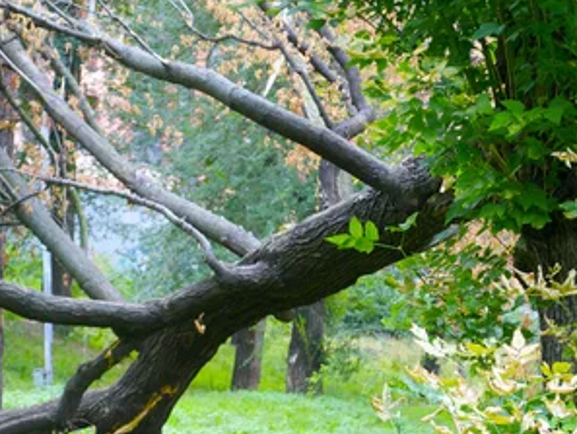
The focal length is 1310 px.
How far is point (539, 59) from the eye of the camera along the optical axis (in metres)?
3.77

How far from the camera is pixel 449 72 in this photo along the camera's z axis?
13.1ft

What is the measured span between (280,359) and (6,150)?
22506 millimetres

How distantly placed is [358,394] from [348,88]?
17.5m

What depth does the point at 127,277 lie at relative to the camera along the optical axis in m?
34.2

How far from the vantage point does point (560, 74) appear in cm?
377

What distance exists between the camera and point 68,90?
1228 centimetres

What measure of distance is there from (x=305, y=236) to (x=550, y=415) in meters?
4.68

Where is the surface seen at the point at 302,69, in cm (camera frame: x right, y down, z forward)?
(10, -106, 940)

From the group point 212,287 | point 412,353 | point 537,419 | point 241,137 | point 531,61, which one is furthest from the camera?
point 412,353

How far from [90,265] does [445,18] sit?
6413 millimetres

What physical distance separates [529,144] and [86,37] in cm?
388

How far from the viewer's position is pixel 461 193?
3.84 m

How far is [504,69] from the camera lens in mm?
3996

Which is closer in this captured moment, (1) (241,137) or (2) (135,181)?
(2) (135,181)

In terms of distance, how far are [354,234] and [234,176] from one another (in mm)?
19192

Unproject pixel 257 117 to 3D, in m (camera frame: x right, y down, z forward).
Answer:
(-0.16, -0.51, 6.79)

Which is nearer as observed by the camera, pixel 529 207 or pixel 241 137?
pixel 529 207

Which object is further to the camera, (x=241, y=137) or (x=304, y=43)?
(x=241, y=137)

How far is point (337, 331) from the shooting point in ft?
86.4

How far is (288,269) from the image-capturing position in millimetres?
8167

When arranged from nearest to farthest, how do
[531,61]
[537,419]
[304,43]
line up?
[537,419], [531,61], [304,43]

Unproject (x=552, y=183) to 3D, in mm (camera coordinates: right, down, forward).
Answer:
(792, -98, 3970)
